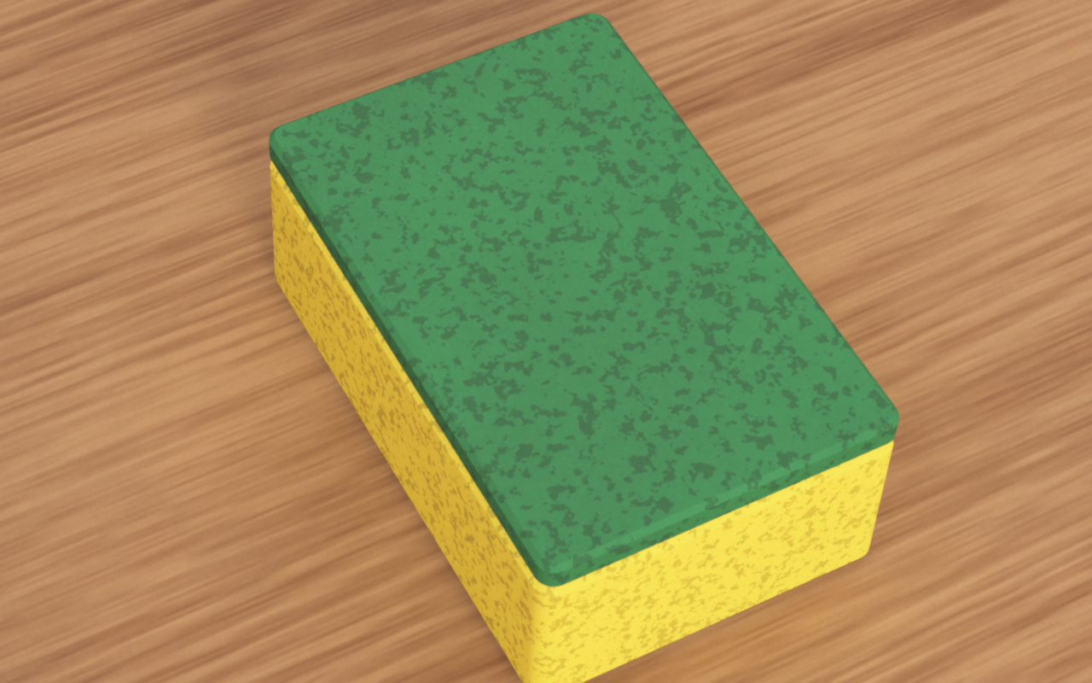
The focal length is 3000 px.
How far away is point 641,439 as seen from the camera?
1.564ft

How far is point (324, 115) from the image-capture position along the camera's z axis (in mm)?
516

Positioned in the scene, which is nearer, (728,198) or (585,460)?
(585,460)

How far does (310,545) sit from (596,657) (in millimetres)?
55

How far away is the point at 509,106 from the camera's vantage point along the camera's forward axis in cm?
51.9

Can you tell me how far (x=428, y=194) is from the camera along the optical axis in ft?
1.660

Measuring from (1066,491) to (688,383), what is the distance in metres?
0.081

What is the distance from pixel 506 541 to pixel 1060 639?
3.94 inches

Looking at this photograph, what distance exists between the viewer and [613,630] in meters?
0.485

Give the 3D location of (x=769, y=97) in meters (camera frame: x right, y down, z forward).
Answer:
(0.043, -0.047, 0.577)

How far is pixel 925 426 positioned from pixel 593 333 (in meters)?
0.074

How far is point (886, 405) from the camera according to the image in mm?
483

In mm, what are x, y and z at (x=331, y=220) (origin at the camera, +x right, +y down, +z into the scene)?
(-36, -20, 501)

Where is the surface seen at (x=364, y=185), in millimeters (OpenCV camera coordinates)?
(-31, -26, 506)

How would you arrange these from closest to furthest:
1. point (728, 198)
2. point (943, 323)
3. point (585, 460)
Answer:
1. point (585, 460)
2. point (728, 198)
3. point (943, 323)

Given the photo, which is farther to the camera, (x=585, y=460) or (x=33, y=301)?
(x=33, y=301)

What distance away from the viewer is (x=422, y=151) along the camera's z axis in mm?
512

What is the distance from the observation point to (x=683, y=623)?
19.53 inches

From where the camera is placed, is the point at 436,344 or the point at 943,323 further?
the point at 943,323

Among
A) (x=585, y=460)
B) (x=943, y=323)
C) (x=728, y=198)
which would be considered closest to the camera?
(x=585, y=460)

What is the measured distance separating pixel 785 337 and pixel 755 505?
0.030m

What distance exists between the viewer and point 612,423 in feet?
1.570
